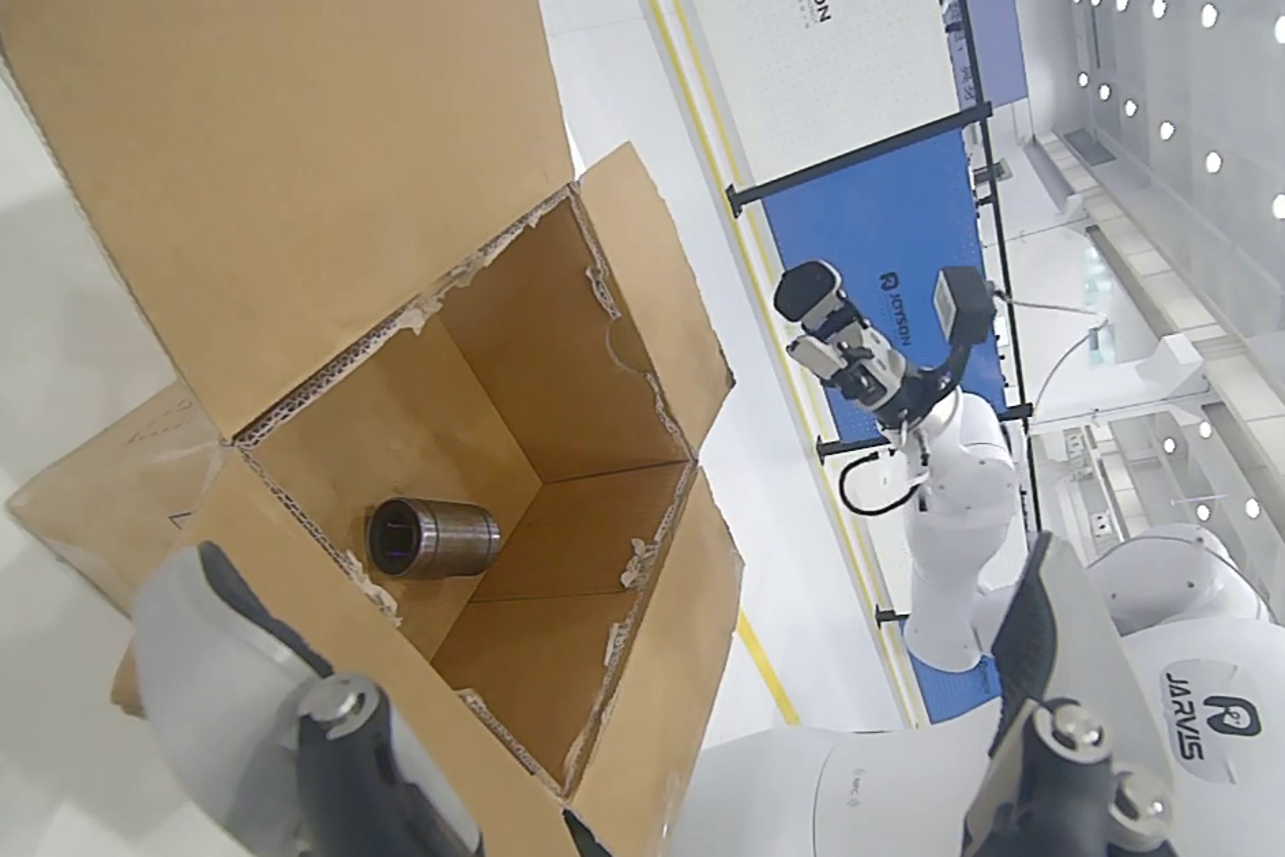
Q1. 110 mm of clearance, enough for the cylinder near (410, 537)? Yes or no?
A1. Yes

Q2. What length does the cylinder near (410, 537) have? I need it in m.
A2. ~0.084 m

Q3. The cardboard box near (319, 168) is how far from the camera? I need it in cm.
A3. ~21.6 cm

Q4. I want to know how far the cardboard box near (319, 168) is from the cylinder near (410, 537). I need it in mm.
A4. ~245 mm

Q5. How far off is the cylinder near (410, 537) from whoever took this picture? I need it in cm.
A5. ~41.3 cm

